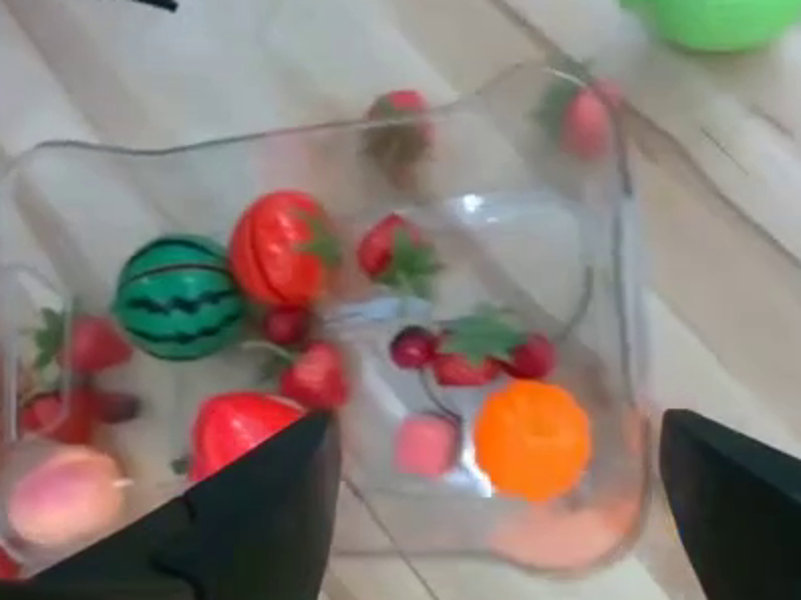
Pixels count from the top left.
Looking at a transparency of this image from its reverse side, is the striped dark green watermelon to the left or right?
right
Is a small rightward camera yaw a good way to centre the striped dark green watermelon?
no
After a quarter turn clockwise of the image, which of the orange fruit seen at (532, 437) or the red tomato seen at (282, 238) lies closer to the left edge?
the orange fruit
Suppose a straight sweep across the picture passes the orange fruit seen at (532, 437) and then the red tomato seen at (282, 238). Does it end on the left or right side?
left
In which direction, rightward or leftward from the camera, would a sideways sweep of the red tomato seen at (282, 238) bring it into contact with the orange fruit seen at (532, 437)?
rightward
